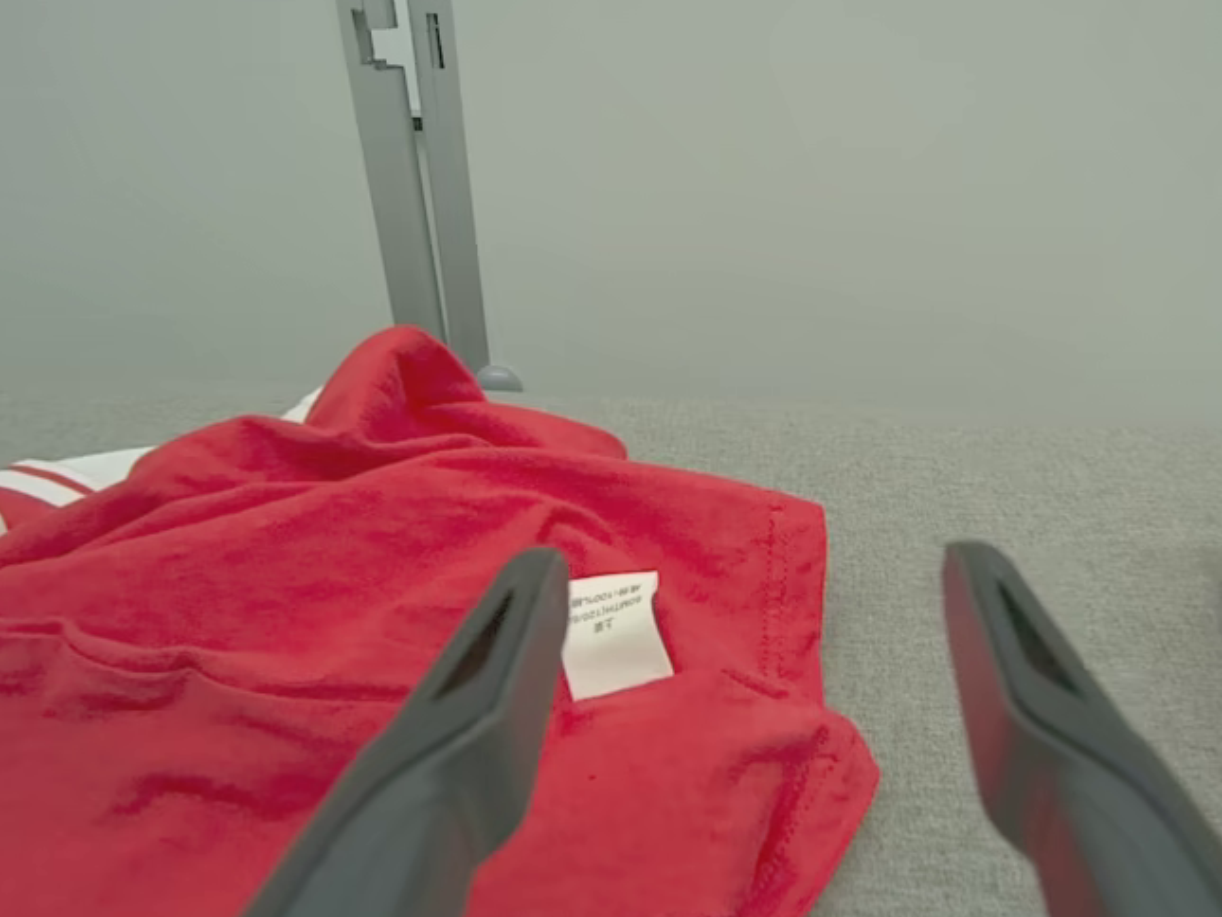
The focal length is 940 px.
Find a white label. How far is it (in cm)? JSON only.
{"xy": [614, 656], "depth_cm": 22.4}
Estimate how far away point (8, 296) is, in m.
0.744
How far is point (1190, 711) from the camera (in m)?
0.265
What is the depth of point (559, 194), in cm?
69.7
